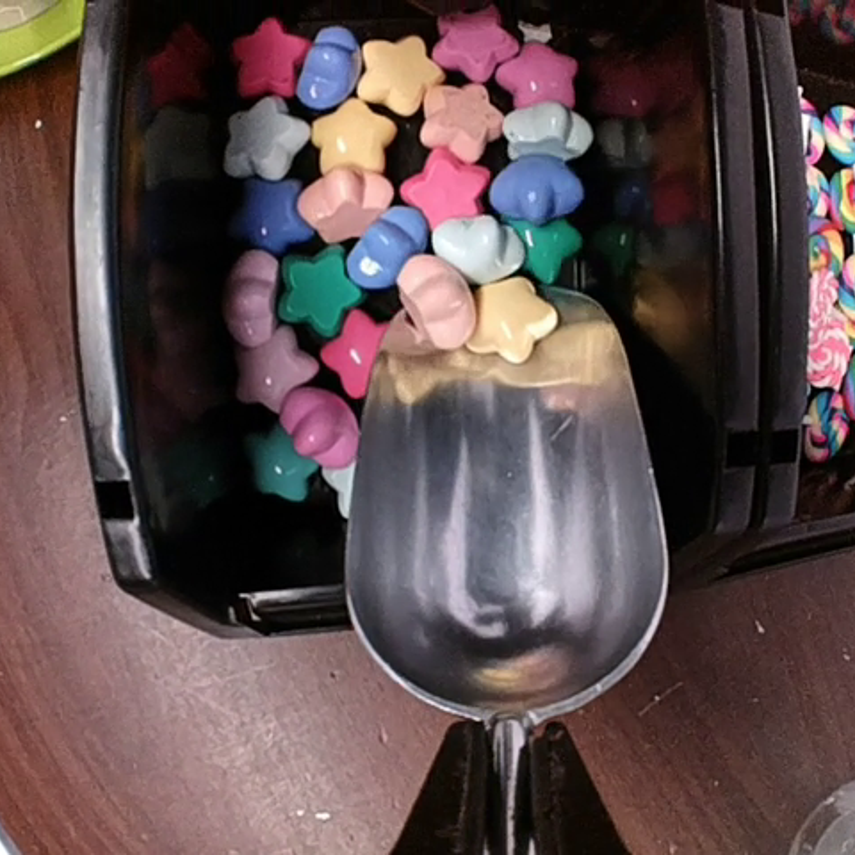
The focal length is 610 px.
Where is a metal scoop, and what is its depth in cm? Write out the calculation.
Position in the image: (508, 517)
Opposite edges: (351, 611), (664, 543)
Size in pixels = √((664 − 351)² + (611 − 543)²) = 320 px
Real size ≈ 5.7 cm
Depth = focal length × real size ÷ size in pixels = 610 × 5.7 ÷ 320 = 10.9 cm
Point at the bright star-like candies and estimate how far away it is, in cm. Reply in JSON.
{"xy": [453, 186], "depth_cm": 14.5}
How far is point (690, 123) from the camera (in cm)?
10.3
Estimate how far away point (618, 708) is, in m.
0.18
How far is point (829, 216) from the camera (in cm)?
17.7
